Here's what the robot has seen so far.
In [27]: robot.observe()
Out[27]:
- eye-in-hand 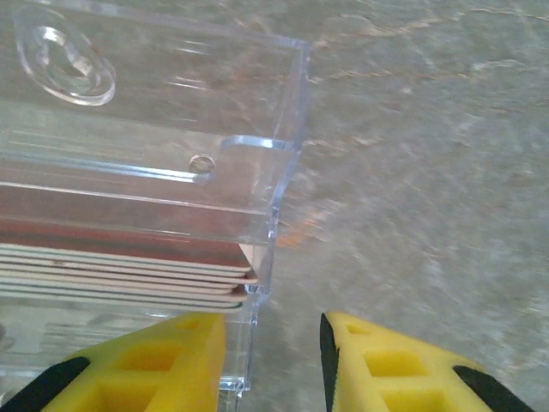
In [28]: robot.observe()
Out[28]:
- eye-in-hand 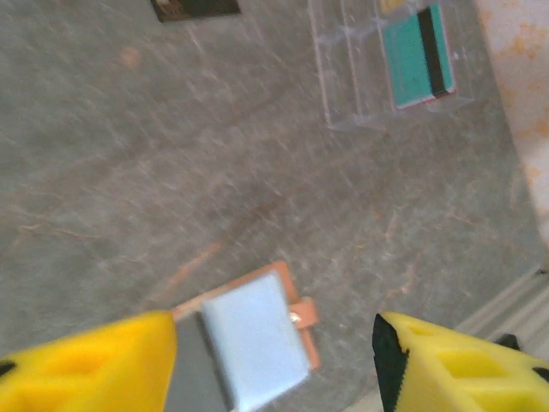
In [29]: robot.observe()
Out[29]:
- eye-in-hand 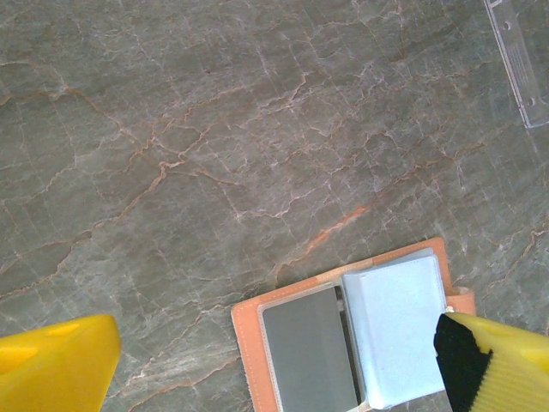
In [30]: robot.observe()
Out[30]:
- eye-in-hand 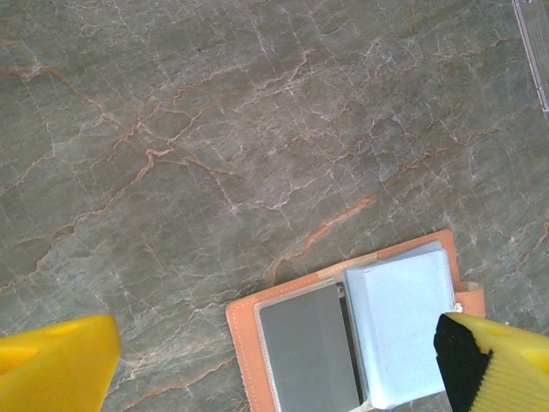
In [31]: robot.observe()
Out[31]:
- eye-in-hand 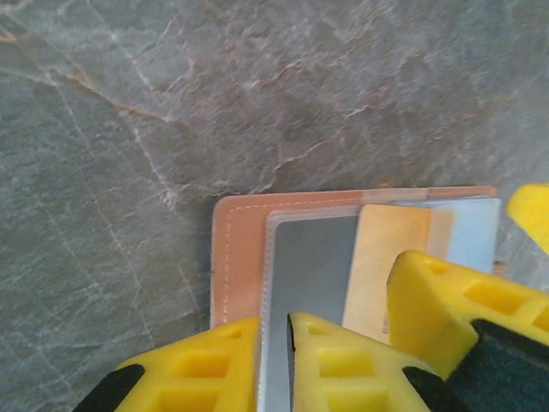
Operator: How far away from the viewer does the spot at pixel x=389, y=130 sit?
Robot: 5.2 inches
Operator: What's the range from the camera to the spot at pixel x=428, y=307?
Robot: 3.0 inches
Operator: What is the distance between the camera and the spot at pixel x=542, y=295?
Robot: 2.9 inches
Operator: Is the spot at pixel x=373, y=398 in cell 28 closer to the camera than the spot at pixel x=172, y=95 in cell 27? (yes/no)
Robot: No
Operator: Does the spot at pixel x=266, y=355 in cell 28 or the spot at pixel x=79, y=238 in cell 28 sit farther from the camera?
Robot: The spot at pixel x=266, y=355 in cell 28
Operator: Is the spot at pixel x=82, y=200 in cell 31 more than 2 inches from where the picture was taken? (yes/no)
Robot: Yes
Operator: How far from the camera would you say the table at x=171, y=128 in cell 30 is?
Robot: 7.2 inches
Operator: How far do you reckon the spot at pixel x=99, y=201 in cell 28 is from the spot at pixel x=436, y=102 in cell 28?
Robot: 12.4 inches
